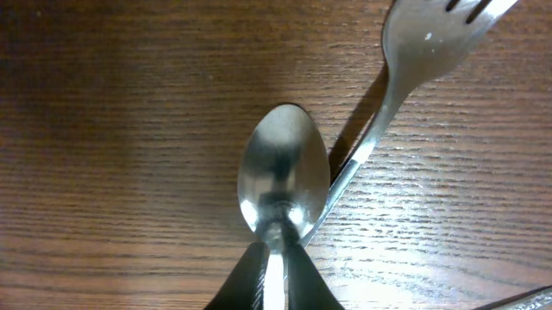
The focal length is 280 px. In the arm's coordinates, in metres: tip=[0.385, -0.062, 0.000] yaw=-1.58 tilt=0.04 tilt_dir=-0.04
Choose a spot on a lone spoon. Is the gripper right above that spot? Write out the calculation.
Lone spoon: at (285, 176)
Going straight down, the gripper lands at: (273, 253)
Gap right in the picture ≈ 0.003 m
Gap up in the picture ≈ 0.029 m
Picture right, in the arm's axes = (cos(yaw), sin(yaw)) = (cos(-1.58), sin(-1.58)) = (-0.009, -1.000)
Picture up, in the arm's axes = (-sin(yaw), cos(yaw)) = (1.000, -0.009)
Move = gap right × picture right + gap up × picture up = 0.003 × (-0.009, -1.000) + 0.029 × (1.000, -0.009) = (0.029, -0.003) m
Target = tip + move = (0.385, -0.062) + (0.029, -0.003) = (0.414, -0.065) m
Distance to move = √(0.029² + (-0.003)²) = 0.029 m
Lined up (within 0.02 m)? 0.029 ≥ 0.02, so no
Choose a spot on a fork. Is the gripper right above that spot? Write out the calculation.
Fork: at (423, 43)
Going straight down, the gripper lands at: (273, 253)
Gap right in the picture ≈ 0.040 m
Gap up in the picture ≈ 0.067 m
Picture right, in the arm's axes = (cos(yaw), sin(yaw)) = (cos(-1.58), sin(-1.58)) = (-0.009, -1.000)
Picture up, in the arm's axes = (-sin(yaw), cos(yaw)) = (1.000, -0.009)
Move = gap right × picture right + gap up × picture up = 0.040 × (-0.009, -1.000) + 0.067 × (1.000, -0.009) = (0.067, -0.041) m
Target = tip + move = (0.385, -0.062) + (0.067, -0.041) = (0.452, -0.103) m
Distance to move = √(0.067² + (-0.041)²) = 0.079 m
Lined up (within 0.02 m)? 0.079 ≥ 0.02, so no
